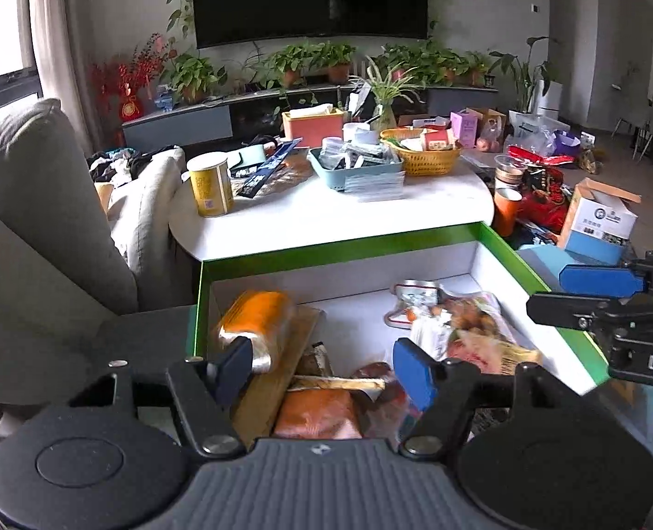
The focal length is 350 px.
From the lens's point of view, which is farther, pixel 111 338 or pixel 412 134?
pixel 412 134

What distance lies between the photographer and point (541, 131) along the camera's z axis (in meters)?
1.99

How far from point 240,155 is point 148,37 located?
1.63 m

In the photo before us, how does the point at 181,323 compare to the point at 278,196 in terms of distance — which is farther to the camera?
the point at 278,196

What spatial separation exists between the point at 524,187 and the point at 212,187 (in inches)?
29.40

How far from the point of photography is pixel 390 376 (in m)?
0.23

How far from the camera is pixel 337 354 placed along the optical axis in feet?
0.95

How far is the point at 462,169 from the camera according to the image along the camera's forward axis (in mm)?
869

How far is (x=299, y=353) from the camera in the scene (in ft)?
0.90

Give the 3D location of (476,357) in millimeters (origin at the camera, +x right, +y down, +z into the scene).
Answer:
(110, 68, 231)

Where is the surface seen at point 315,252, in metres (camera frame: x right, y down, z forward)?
(-0.010, -0.011, 0.307)

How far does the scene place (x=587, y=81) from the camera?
2.68 meters

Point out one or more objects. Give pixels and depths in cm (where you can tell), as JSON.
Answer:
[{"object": "blue tray", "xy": [354, 162], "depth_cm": 74.2}, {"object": "round white table", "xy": [321, 217], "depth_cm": 66.9}, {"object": "grey sofa", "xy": [21, 213]}, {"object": "orange packet", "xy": [256, 319], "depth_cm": 23.7}, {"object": "green-rimmed white box", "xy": [340, 245], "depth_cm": 30.9}, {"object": "yellow can", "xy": [210, 185], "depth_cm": 65.8}]

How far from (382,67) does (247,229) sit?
2026mm

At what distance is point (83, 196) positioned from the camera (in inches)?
12.45

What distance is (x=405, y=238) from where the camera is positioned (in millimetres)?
320

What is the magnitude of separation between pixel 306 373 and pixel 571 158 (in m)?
0.95

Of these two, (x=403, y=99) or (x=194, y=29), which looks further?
(x=403, y=99)
